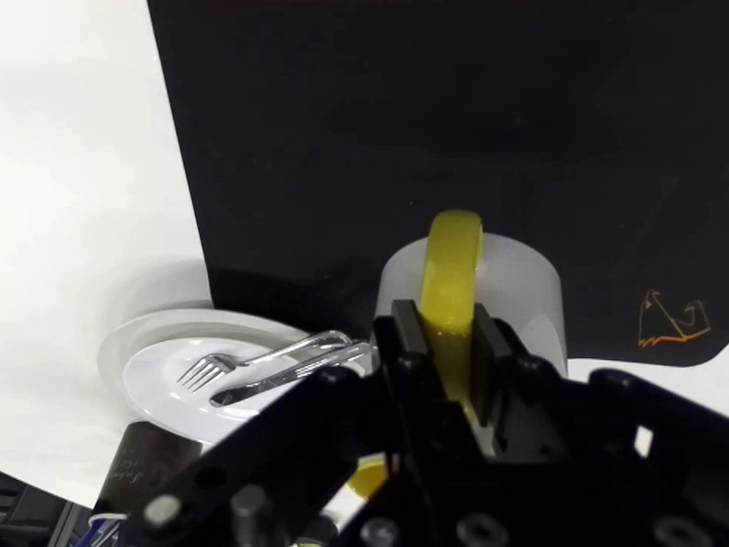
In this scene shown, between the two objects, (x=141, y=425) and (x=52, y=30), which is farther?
(x=141, y=425)

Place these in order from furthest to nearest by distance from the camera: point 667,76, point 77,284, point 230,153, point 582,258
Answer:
1. point 77,284
2. point 582,258
3. point 230,153
4. point 667,76

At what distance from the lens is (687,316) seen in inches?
14.58

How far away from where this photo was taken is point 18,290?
40.4 centimetres

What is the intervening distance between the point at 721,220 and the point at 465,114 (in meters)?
0.16

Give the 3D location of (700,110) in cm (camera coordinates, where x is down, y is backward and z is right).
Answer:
(-7.6, -26.4, 15.6)

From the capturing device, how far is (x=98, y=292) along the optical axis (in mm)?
398

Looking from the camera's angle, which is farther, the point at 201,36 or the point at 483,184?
the point at 483,184

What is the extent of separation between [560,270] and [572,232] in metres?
0.03

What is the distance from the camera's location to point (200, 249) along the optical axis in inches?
14.05

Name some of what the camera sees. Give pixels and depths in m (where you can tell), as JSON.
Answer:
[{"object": "fork", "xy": [209, 371], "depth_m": 0.441}, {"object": "knife", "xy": [272, 382]}]

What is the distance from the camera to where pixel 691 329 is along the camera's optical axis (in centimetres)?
38.1

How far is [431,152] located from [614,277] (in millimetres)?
148

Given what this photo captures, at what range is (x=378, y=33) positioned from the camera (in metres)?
0.25

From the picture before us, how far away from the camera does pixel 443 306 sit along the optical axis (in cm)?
16.2

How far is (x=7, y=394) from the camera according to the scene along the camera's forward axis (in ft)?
1.75

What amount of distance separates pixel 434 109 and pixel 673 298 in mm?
207

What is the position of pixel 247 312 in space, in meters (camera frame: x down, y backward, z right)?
(0.029, -0.401, -0.085)
